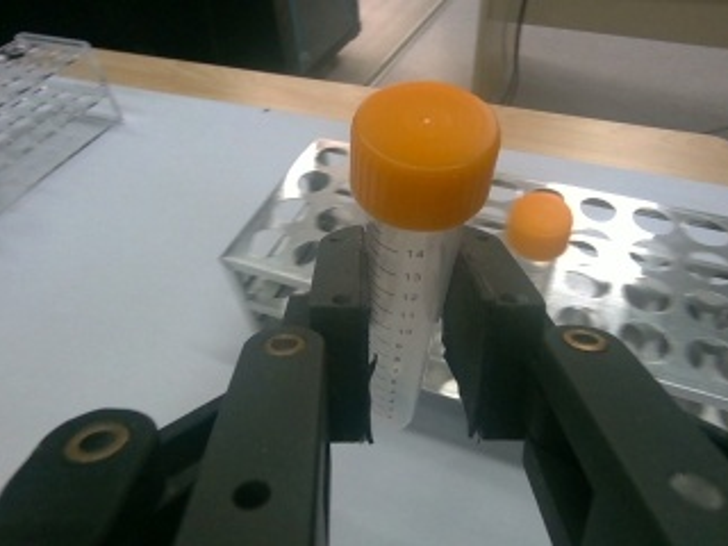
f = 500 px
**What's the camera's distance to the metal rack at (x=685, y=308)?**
Looks like 194 mm.

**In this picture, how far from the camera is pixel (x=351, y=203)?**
It's about 243 mm away.

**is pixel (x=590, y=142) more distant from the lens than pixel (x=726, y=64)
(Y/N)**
N

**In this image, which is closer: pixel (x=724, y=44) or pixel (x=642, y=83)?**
The closer one is pixel (x=724, y=44).

